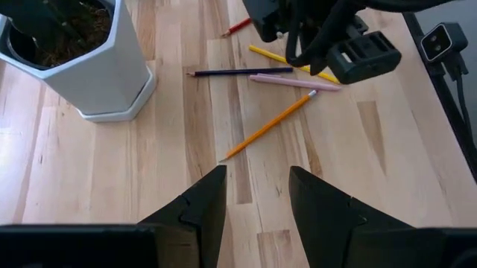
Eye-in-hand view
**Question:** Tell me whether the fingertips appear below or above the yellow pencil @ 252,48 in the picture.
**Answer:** below

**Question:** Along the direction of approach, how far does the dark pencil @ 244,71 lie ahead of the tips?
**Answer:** about 31.4 centimetres

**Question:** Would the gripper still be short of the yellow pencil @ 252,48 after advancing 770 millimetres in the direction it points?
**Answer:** no

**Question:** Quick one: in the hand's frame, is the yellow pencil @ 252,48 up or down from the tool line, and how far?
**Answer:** up 5.7 centimetres

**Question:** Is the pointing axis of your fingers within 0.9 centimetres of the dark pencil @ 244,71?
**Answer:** no

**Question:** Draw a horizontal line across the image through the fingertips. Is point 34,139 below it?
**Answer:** no

